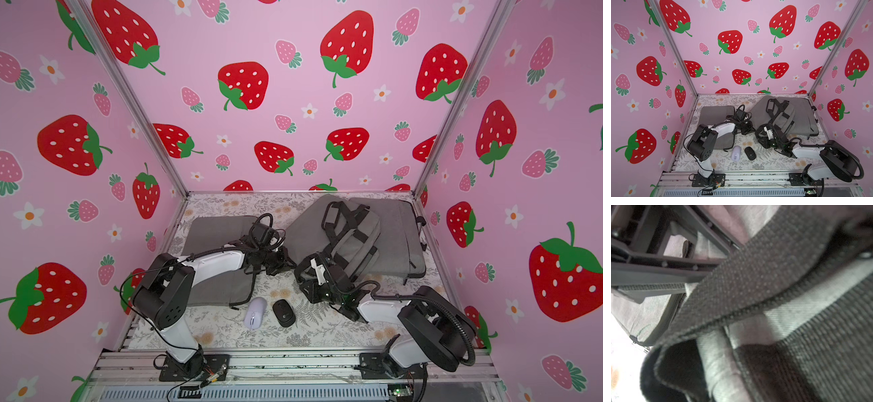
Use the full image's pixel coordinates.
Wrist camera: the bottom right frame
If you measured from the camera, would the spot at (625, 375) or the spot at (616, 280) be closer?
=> the spot at (616, 280)
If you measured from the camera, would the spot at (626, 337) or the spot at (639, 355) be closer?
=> the spot at (639, 355)
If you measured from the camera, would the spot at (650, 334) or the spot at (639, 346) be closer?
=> the spot at (650, 334)
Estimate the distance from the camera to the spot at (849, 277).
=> about 0.065 metres
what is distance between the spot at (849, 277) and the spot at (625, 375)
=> about 0.378 metres
